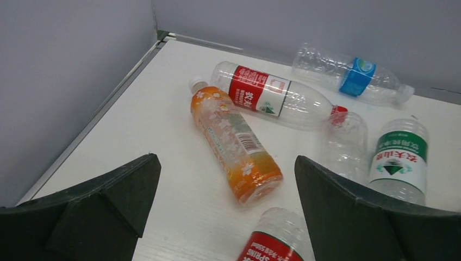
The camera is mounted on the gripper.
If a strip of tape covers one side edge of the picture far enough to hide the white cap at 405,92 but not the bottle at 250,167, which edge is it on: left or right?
Right.
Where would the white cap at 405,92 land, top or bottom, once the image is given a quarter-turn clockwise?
Bottom.
